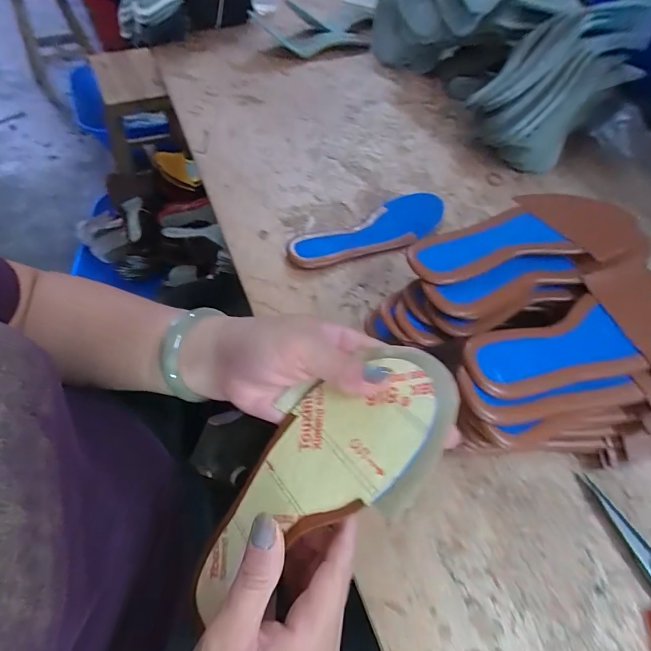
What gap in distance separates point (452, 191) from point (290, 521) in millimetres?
480

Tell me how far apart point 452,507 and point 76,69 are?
101.91 inches

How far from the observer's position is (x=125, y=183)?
4.434 feet

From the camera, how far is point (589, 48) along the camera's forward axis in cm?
52.1

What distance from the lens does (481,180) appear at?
0.572 meters

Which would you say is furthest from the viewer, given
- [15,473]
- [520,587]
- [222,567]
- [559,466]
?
[559,466]

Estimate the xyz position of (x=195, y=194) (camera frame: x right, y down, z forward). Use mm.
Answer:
(-384, -388, 1165)

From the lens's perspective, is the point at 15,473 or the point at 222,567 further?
the point at 222,567

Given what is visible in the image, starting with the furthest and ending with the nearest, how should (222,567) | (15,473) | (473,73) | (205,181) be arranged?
(473,73), (205,181), (222,567), (15,473)

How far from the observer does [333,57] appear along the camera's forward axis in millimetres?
756

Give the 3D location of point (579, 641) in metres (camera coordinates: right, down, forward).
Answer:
(0.177, 0.220, 0.275)

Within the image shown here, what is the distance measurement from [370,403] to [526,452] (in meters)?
0.196

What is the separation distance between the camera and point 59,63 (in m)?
2.048

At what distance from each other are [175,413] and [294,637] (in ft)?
1.239

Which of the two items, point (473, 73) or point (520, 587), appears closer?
point (520, 587)

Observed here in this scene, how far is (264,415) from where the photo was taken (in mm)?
263

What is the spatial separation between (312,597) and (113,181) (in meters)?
1.508

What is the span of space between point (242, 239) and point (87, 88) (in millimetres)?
2167

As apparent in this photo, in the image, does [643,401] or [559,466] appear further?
[559,466]

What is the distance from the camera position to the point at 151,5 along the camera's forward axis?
735 mm

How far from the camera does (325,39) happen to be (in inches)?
32.21

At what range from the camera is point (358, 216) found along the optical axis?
508mm

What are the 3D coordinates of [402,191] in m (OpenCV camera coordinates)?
(0.107, -0.185, 0.542)
